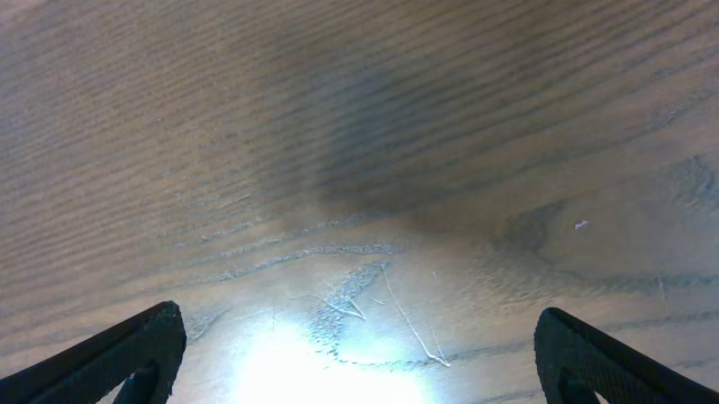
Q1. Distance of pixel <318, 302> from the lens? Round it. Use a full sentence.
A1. The estimated depth of pixel <318, 302> from the camera is 6 inches.

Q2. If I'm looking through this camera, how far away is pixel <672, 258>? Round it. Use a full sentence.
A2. Pixel <672, 258> sits 6 inches from the camera.

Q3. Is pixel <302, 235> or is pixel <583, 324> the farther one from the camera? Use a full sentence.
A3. Of pixel <302, 235> and pixel <583, 324>, the more remote from the camera is pixel <302, 235>.

